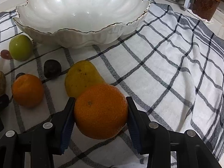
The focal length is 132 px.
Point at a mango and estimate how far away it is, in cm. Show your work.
Location: (81, 79)
Edges: (64, 86), (97, 69)
Size in pixels = √((97 - 64)² + (86 - 69)²) = 37 px
Actual size ≈ 4.6 cm
Distance = focal length × actual size / size in pixels = 132 × 4.6 / 37 = 16.4 cm
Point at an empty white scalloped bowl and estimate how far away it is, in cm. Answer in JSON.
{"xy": [76, 40], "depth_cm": 17.4}
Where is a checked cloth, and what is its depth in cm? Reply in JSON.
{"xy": [172, 68], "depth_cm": 20.6}
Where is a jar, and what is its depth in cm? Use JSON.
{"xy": [205, 2], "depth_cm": 30.6}
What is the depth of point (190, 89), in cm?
16.9
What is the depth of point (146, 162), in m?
0.12
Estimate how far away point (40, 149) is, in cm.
5.2
